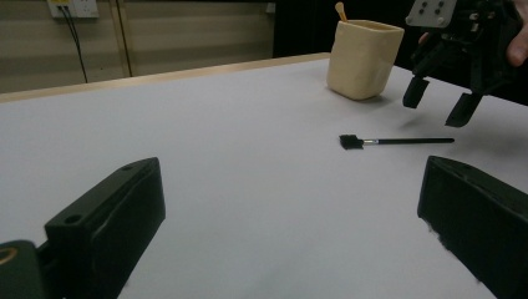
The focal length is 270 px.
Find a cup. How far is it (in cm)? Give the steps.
Position in the image: (367, 41)
Edge pixels: (332, 52), (391, 67)
Span in pixels = √((391 − 332)² + (67 − 52)²) = 61 px
Physical span ≈ 9.6 cm
Distance from the camera = focal length × physical span / span in pixels = 270 × 9.6 / 61 = 42.5 cm
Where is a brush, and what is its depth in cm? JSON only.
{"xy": [350, 142], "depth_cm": 32.6}
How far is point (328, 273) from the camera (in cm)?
18.4
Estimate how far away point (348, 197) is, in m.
0.250
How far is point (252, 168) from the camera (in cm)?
27.2
